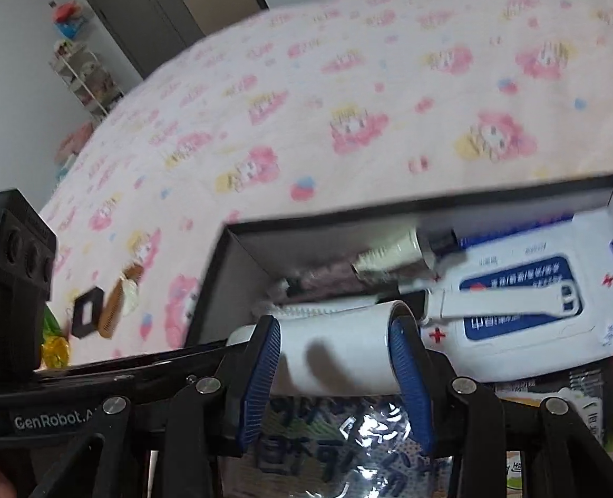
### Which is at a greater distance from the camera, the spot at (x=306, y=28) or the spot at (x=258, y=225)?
The spot at (x=306, y=28) is farther.

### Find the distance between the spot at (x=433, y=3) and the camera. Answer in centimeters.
The depth is 53.6 centimeters.

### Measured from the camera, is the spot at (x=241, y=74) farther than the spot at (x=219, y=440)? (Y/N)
Y

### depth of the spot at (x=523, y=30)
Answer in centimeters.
The depth is 33.0 centimeters.

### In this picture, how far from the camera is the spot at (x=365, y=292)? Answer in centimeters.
The spot at (x=365, y=292) sits about 22.7 centimeters away.

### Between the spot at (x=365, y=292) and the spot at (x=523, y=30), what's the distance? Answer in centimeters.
Somewhere around 47.6 centimeters.

